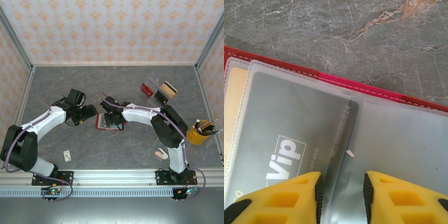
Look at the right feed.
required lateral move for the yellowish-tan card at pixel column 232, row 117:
Left
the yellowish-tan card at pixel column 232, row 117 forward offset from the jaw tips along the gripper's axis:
17 millimeters
